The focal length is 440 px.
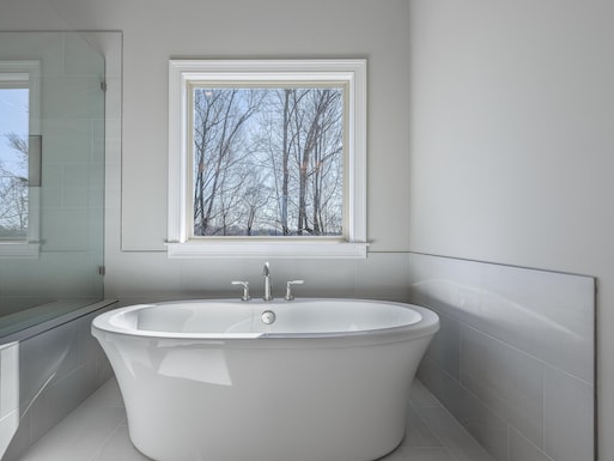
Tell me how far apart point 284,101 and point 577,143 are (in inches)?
77.7

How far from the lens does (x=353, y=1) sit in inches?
113

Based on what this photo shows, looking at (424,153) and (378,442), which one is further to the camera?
(424,153)

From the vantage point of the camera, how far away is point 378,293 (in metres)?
2.89

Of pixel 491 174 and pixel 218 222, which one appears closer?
pixel 491 174

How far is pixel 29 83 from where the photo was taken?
6.66 ft

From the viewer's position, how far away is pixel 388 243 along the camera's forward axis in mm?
2895

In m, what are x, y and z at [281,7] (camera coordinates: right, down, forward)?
(-0.16, -1.43, 2.84)

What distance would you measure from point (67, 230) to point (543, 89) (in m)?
2.33

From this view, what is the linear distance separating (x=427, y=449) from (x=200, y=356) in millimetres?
1061

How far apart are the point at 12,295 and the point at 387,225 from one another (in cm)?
211

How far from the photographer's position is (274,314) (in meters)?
2.56

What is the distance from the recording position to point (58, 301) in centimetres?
226

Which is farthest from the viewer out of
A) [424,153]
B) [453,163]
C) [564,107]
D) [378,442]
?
[424,153]

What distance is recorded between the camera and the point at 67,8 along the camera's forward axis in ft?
9.06

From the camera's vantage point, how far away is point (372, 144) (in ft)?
9.51

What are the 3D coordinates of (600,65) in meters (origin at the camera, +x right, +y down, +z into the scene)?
(0.81, -0.46, 1.28)

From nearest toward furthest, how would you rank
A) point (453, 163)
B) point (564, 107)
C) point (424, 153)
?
point (564, 107) → point (453, 163) → point (424, 153)

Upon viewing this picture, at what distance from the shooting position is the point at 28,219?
2.01 m

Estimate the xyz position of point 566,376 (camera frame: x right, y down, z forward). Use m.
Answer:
(0.80, 0.45, 1.42)

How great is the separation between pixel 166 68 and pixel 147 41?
0.22 metres

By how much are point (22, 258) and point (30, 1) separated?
1261mm

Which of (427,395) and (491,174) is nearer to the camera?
(491,174)
